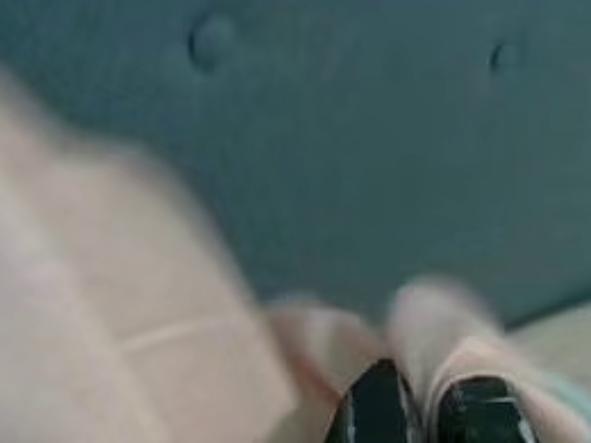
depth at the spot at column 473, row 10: 0.48 m
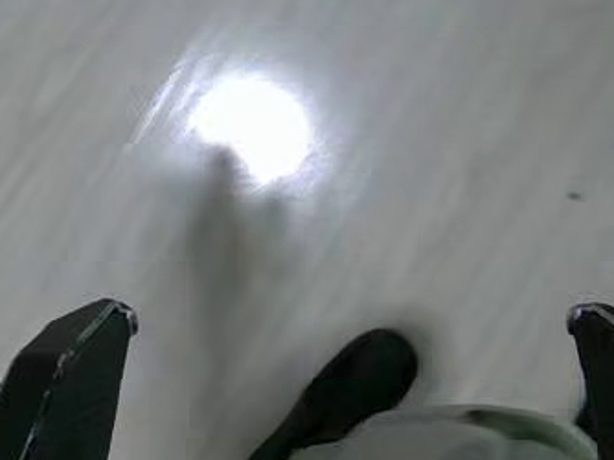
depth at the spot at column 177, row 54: 0.61 m
